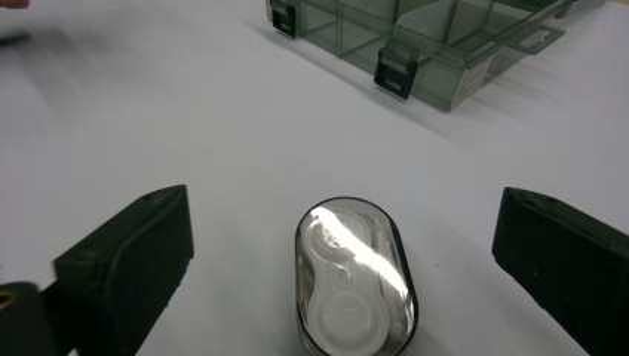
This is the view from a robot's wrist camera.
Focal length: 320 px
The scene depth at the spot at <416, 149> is 181 mm.
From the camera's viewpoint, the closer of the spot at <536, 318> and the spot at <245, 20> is the spot at <536, 318>.
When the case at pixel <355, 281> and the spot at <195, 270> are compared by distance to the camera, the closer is the case at pixel <355, 281>.
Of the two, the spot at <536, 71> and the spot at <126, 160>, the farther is the spot at <536, 71>.
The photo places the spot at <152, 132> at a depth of 193 mm.
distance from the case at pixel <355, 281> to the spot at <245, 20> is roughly 275 mm
